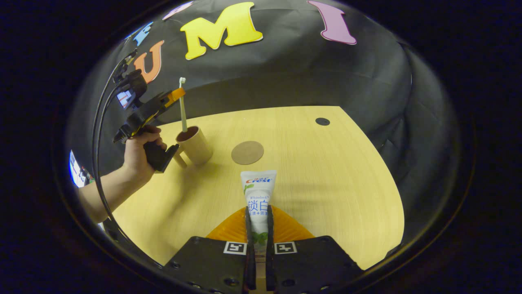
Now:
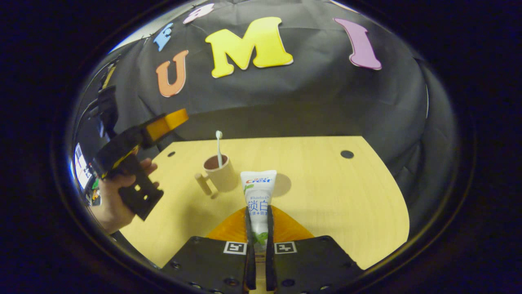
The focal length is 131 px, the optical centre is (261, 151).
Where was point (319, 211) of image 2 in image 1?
[293, 175]
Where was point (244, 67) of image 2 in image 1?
[216, 47]
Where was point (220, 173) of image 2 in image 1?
[191, 143]
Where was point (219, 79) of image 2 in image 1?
[192, 60]
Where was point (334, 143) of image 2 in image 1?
[310, 113]
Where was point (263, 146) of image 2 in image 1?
[237, 118]
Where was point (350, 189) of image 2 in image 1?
[326, 154]
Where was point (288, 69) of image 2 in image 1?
[258, 44]
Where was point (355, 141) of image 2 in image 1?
[332, 110]
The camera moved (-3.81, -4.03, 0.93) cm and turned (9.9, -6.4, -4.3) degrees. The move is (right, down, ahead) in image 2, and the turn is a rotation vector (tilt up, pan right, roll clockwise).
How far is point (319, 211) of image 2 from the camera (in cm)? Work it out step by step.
Match in image 1: (293, 175)
Lens distortion: too large to triangulate
Estimated depth ≈ 24.7 cm
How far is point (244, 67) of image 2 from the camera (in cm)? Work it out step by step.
Match in image 1: (216, 47)
Lens distortion: too large to triangulate
Estimated depth ≈ 40.7 cm
